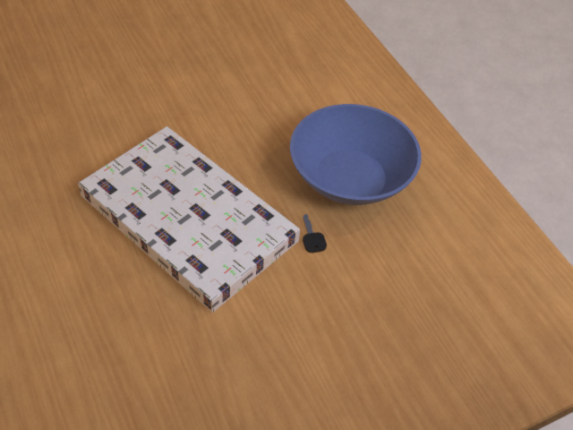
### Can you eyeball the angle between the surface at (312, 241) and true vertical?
89°

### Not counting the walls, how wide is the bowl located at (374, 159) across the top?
150 mm

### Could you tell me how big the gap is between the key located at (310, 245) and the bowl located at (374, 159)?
29 mm

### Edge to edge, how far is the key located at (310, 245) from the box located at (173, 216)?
5 mm

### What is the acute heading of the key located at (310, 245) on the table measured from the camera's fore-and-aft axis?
17°

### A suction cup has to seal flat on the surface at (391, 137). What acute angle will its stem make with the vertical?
57°

